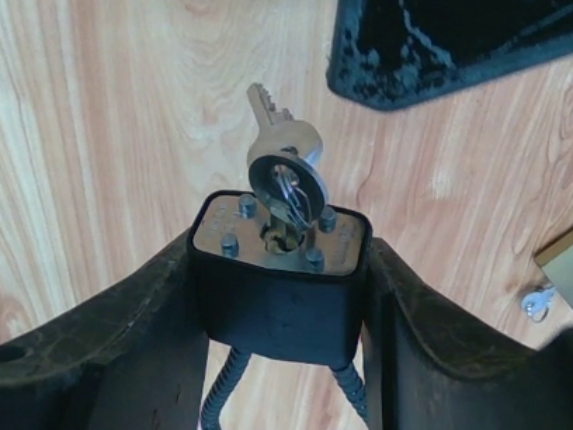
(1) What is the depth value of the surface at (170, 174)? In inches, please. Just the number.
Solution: 11
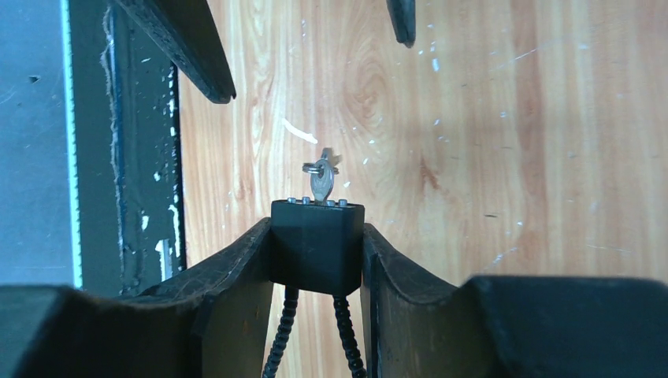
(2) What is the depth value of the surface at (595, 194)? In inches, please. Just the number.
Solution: 8
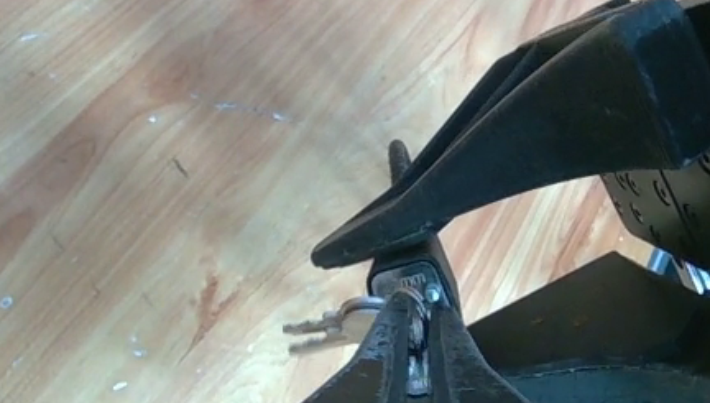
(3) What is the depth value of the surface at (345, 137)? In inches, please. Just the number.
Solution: 11
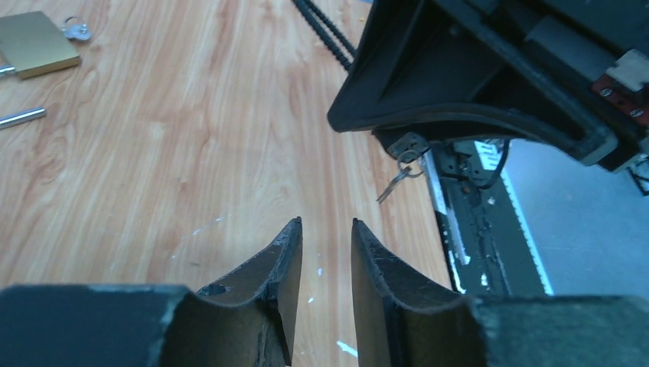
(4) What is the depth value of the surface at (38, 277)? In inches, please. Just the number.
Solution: 9
